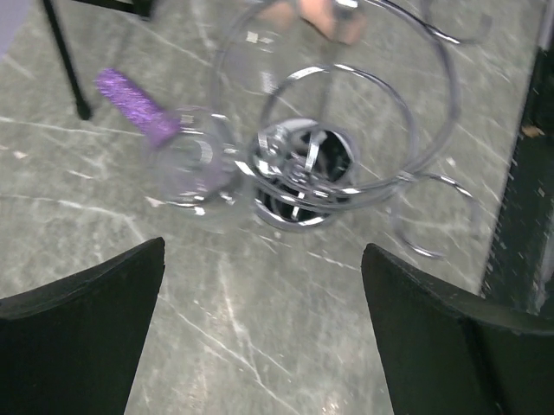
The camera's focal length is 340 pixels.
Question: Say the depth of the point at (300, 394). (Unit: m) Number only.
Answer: 0.390

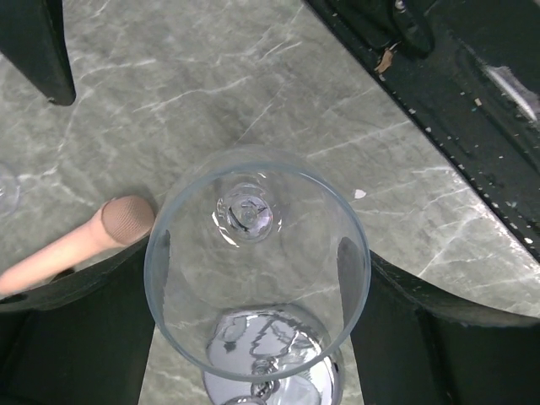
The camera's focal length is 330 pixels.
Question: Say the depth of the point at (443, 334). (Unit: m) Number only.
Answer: 0.059

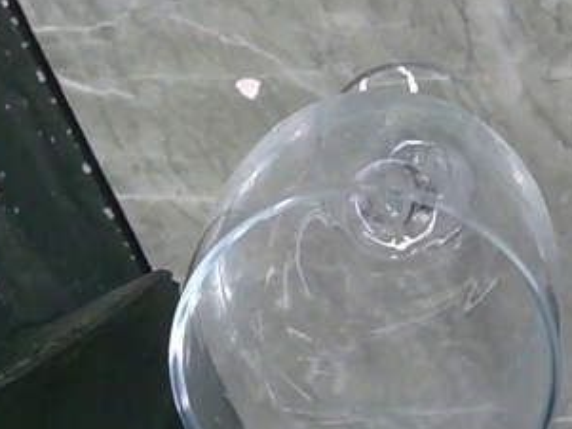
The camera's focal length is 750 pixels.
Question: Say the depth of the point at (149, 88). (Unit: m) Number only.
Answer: 0.318

